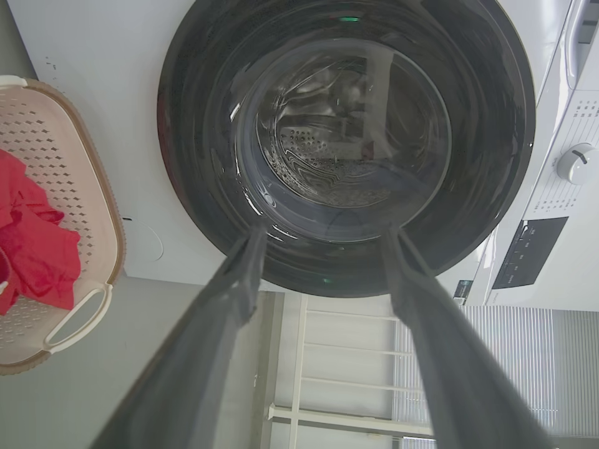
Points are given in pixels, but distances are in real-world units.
Going straight from the spot at 131,296 to the spot at 372,356 covers 1.61 m.
Of the two, the spot at 428,197 and the spot at 131,296, the farther is the spot at 131,296.
The camera sees the spot at 342,353 at a depth of 1.98 m.
